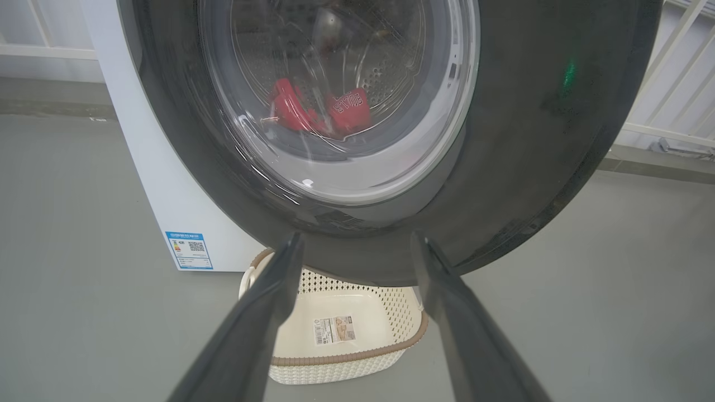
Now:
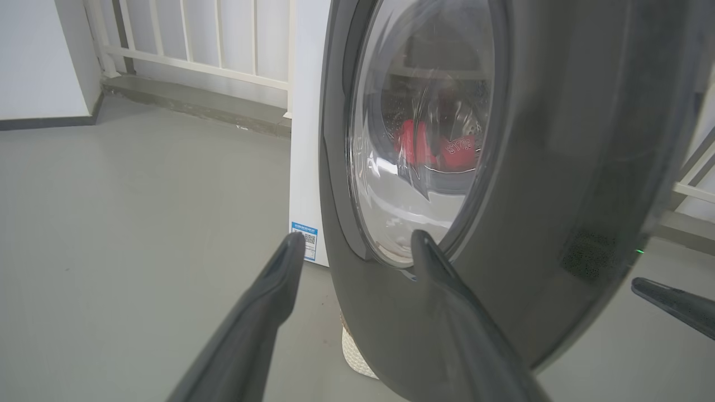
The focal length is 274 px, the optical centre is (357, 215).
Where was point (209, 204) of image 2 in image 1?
[58, 229]
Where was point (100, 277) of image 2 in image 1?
out of view
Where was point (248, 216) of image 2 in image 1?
[117, 232]
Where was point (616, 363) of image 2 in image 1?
[533, 288]
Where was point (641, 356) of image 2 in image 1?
[552, 275]
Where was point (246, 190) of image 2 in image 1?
[111, 199]
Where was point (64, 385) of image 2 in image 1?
out of view
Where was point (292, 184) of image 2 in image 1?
[147, 185]
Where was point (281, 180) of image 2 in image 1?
hidden
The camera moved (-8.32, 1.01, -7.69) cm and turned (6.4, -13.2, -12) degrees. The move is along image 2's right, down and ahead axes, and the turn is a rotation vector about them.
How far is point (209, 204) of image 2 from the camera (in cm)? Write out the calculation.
Same point in image 1: (58, 229)
Lens distortion: too large to triangulate
Depth by eye ≈ 79.4 cm
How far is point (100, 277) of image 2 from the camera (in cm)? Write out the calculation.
Same point in image 1: out of view, so can't triangulate
Depth by eye ≈ 54.1 cm
